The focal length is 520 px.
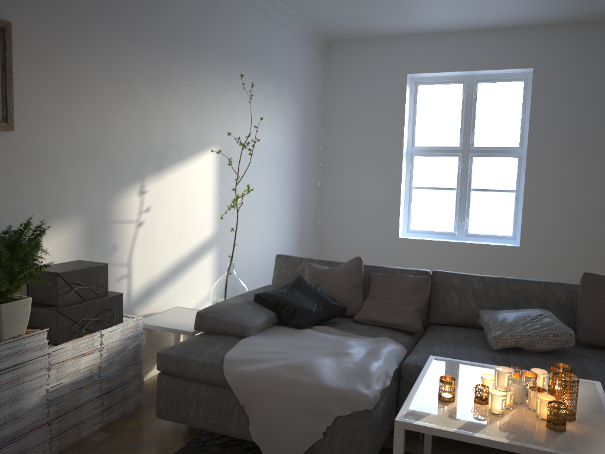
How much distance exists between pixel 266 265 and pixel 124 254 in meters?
1.89

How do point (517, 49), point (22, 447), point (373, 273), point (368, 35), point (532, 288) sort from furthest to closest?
point (368, 35) → point (517, 49) → point (373, 273) → point (532, 288) → point (22, 447)

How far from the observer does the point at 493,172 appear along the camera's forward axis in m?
5.43

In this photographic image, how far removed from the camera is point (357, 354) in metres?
2.53

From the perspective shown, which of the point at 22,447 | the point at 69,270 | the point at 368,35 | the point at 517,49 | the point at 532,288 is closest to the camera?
the point at 22,447

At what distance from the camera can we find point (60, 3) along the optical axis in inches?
99.7

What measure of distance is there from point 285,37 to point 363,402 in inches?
147

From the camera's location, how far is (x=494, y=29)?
5.09m

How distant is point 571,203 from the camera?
496cm

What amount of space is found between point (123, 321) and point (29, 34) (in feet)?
4.76

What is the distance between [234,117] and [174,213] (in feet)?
3.41

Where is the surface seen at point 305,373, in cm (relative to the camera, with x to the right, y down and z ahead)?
(1, 60, 228)

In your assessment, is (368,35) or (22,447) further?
(368,35)

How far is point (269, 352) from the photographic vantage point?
8.21ft

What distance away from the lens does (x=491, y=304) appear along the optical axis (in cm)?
309

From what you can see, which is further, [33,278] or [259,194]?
[259,194]

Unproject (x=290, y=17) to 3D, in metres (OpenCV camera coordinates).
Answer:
(-0.11, -1.99, 4.79)

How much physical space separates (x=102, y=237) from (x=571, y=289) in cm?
265

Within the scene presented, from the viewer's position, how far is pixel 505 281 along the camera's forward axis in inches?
123

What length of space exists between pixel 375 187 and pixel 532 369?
3.79 m

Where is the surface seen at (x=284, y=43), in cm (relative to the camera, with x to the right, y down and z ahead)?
(-17, -177, 484)

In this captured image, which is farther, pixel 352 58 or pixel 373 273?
pixel 352 58

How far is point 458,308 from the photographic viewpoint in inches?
124
